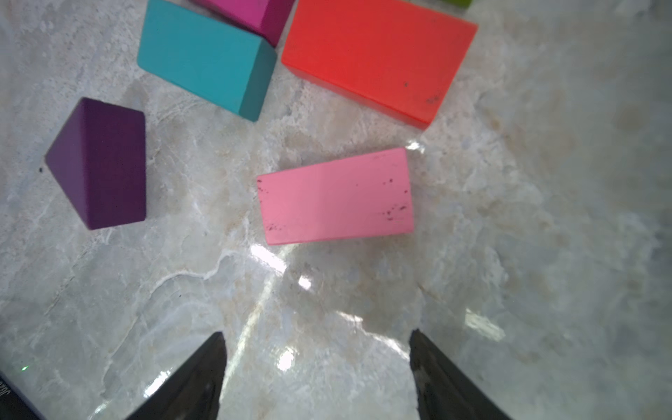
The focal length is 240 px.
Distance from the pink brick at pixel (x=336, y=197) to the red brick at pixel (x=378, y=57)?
0.048 m or so.
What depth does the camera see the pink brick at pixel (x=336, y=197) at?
0.092 m from the camera.
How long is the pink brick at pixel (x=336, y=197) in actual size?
About 0.061 m.
